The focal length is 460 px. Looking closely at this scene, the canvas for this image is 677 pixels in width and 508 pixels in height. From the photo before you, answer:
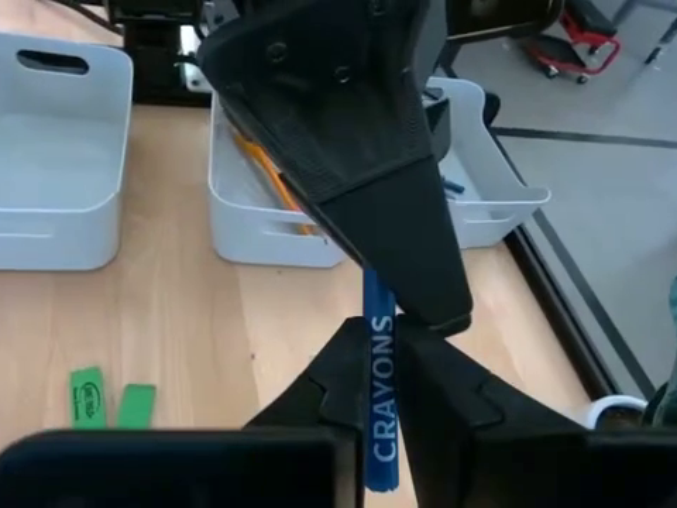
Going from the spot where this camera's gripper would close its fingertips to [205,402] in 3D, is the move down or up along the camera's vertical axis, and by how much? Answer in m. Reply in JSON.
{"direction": "down", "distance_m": 0.087}

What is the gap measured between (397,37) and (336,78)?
0.02 meters

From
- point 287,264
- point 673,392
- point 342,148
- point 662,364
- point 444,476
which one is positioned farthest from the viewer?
point 662,364

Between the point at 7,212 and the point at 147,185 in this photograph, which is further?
the point at 147,185

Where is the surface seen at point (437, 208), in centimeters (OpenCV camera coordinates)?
(2.1, -1.0, 9.8)

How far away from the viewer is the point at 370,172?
0.10 meters

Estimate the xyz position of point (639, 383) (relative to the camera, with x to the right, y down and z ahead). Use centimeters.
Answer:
(102.8, 44.1, 155.3)

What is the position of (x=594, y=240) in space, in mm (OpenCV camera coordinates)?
(1089, -57, 1944)

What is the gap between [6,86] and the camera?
40.2cm

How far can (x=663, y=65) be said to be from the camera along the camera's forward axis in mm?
3321

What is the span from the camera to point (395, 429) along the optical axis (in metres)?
0.10

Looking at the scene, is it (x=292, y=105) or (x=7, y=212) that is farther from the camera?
(x=7, y=212)

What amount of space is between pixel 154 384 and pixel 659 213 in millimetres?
2527

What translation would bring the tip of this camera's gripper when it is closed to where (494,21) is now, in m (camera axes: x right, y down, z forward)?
(0.046, -0.101, 0.052)

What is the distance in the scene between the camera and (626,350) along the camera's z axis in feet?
5.33

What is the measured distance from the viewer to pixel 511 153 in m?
2.15

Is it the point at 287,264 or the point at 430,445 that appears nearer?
the point at 430,445

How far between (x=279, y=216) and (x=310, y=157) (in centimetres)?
24.5

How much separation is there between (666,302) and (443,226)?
217.7 cm

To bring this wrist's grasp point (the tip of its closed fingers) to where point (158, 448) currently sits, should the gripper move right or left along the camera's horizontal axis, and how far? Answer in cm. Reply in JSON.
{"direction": "left", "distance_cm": 2.3}

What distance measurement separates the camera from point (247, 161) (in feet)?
1.54

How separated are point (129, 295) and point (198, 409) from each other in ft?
0.35

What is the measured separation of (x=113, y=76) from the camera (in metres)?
0.42

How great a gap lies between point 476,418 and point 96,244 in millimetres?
335

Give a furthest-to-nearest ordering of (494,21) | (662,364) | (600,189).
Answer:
1. (600,189)
2. (662,364)
3. (494,21)

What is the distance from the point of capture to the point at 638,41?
3451 mm

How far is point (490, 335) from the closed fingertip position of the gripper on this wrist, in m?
0.35
